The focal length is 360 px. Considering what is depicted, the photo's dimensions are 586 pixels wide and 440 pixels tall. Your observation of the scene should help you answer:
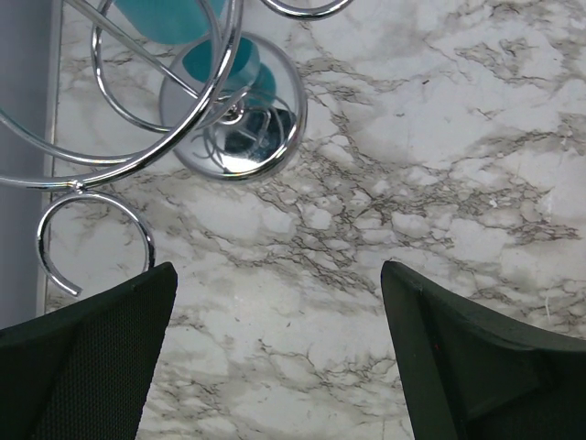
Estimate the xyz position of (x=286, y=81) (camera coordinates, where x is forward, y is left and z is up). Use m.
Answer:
(0.347, 0.010, 0.139)

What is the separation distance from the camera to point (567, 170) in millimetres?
345

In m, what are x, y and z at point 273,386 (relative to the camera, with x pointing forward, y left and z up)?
(0.391, 0.025, -0.176)

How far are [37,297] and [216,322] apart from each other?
21.9 cm

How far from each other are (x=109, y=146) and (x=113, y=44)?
0.103 metres

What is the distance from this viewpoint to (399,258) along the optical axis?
366 millimetres

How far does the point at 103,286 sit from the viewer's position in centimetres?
39.4

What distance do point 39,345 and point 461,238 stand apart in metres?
0.362

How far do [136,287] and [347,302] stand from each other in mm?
289

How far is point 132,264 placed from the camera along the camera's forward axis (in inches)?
15.32

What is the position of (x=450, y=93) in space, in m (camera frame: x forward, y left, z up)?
(0.346, -0.149, 0.128)

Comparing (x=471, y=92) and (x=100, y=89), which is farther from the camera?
(x=100, y=89)

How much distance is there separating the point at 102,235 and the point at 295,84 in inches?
10.24

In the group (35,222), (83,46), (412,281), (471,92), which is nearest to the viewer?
(412,281)

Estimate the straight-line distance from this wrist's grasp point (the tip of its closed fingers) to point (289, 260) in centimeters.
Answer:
22.7

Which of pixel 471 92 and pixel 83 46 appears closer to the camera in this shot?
pixel 471 92

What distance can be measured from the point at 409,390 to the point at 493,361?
56mm

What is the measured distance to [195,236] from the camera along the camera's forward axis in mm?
380

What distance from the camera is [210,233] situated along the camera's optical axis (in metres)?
0.379

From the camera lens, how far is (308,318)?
1.247 ft

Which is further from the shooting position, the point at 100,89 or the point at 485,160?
the point at 100,89

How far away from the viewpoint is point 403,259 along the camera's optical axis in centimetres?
36.6

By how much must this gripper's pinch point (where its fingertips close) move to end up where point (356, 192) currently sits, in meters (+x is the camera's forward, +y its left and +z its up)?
(0.213, -0.068, 0.051)

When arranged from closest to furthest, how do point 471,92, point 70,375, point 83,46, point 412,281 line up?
1. point 70,375
2. point 412,281
3. point 471,92
4. point 83,46

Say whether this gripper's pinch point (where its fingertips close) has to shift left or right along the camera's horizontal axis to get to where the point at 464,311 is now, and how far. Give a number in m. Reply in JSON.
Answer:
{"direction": "right", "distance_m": 0.050}

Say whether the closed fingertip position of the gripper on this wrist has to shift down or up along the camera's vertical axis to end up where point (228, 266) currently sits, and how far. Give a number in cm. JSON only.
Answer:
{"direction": "down", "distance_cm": 2.5}

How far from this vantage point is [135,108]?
371 millimetres
